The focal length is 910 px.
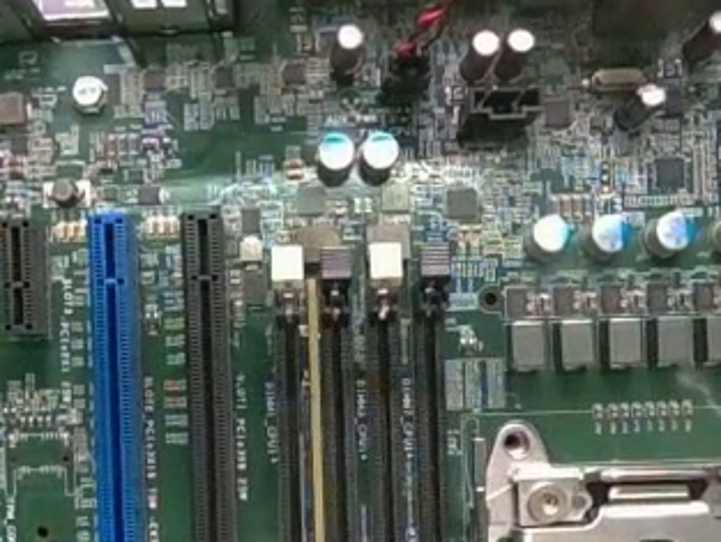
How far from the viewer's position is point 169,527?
197mm

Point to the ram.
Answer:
(323, 510)

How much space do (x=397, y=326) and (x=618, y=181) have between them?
5.9cm

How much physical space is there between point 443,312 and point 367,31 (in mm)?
66

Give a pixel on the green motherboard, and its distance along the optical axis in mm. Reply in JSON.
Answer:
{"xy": [56, 116], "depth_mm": 207}

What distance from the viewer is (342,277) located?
0.19 metres

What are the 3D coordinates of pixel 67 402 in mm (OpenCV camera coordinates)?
(-67, 30, 199)

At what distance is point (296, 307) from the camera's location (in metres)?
0.20

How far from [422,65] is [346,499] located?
9.4cm

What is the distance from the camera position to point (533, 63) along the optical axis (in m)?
0.22

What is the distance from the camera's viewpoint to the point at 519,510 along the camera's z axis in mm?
198

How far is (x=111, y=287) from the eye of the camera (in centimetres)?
19.5

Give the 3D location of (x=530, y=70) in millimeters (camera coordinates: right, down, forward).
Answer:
(37, -44, 215)

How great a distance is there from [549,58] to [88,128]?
105 mm

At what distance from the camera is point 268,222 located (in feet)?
0.68

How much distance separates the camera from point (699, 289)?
21.0 cm
